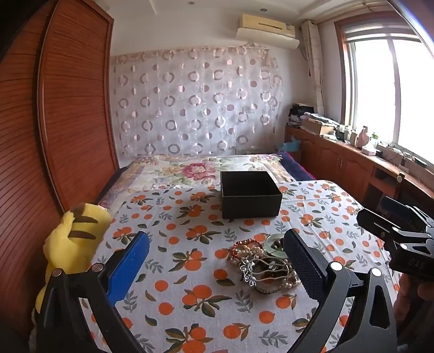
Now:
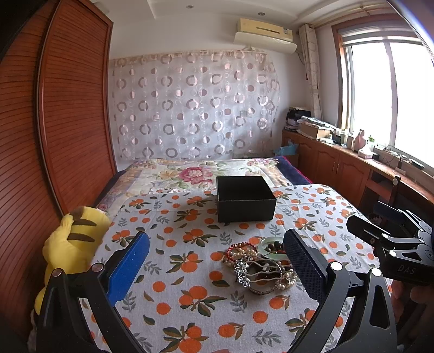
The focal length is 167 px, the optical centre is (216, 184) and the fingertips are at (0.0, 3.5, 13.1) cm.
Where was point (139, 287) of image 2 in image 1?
[140, 286]
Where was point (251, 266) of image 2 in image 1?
[257, 264]
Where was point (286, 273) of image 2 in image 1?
[293, 271]
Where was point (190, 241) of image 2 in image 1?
[194, 238]
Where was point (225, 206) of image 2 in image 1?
[229, 201]
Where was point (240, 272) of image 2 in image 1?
[246, 271]
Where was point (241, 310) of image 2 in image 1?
[246, 310]
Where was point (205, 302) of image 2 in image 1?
[209, 302]
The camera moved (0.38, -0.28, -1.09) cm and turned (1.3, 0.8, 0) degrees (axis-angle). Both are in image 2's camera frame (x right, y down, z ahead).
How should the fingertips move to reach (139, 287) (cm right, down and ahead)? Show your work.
Same point in image 1: (140, 286)
Lens distortion: too large to triangulate
Depth ~ 20.8 cm
Right of the camera ~ -12.3 cm
Down from the camera ~ 16.4 cm
From the fingertips = (right, down, depth) - fingertips = (-12.3, 16.4, 20.8) - (0.0, 3.5, 13.1) = (-12.3, 12.9, 7.7) cm
Is that point where the fingertips would close? no
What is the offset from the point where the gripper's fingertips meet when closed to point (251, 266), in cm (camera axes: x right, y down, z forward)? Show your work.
Same point in image 1: (257, 264)
Lens distortion: too large to triangulate
Depth ~ 24.7 cm
Right of the camera ~ 5.8 cm
Down from the camera ~ 13.4 cm
From the fingertips = (right, down, depth) - fingertips = (5.8, 13.4, 24.7) - (0.0, 3.5, 13.1) = (5.8, 9.9, 11.6) cm
Is that point where the fingertips would close? no
